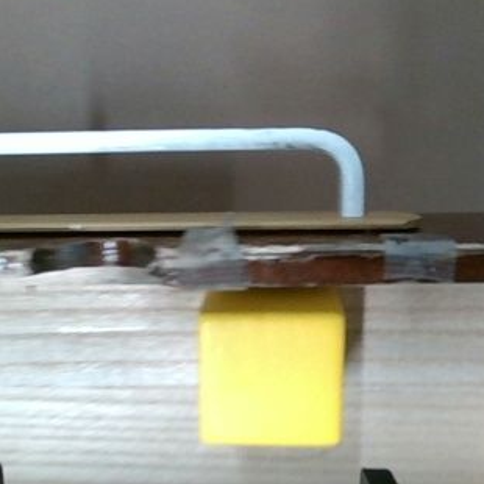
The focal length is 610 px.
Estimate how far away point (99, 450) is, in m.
0.279
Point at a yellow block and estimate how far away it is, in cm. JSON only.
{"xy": [270, 342], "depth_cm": 20.7}
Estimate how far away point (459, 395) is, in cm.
26.4
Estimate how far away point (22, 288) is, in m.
0.260
